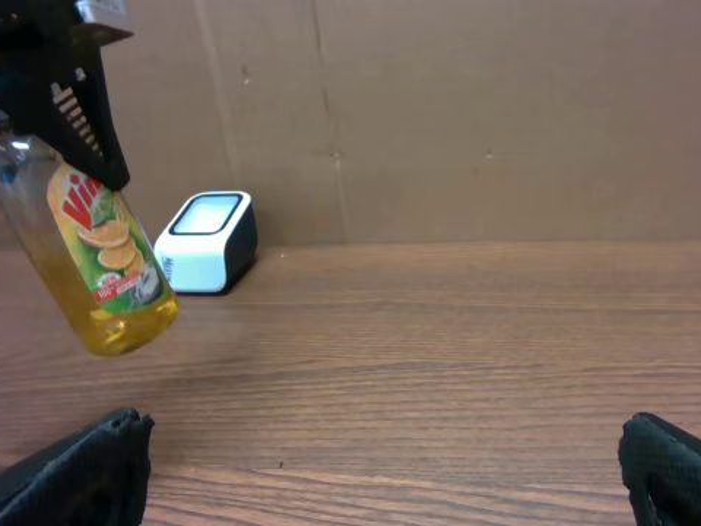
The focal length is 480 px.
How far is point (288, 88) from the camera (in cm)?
58.0
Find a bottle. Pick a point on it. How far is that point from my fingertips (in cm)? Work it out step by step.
Where the fingertips would meet: at (394, 435), depth ≈ 9.5 cm
Bottle: at (76, 227), depth ≈ 25.3 cm
Ahead = object depth − fingertip depth = 25.3 − 9.5 = 15.8 cm
Right of the fingertips ≈ -17.2 cm
Down from the fingertips ≈ -5.3 cm
Total distance = √(ahead² + right² + down²) = √(15.8² + (-17.2)² + (-5.3)²) = 23.9 cm
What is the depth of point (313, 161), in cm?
61.5
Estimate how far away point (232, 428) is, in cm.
35.4
